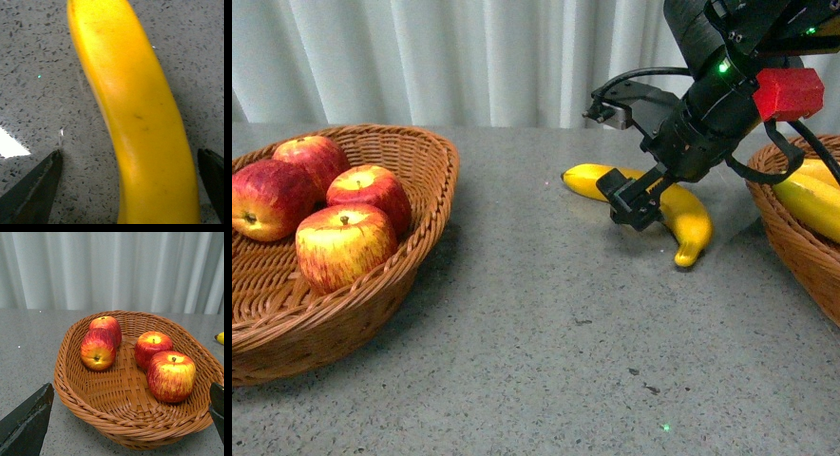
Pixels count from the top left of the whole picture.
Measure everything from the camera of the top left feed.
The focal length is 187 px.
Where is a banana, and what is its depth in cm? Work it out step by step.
Pixel: (121, 70)
Edges: (103, 119), (174, 101)
Apparent span = sqrt((174 - 103)^2 + (119 - 101)^2) = 73 px
Physical span ≈ 3.3 cm
Distance from the camera = focal length * physical span / apparent span = 187 * 3.3 / 73 = 8.5 cm
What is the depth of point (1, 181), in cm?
10.1
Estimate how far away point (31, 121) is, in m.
0.105
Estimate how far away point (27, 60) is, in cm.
10.6
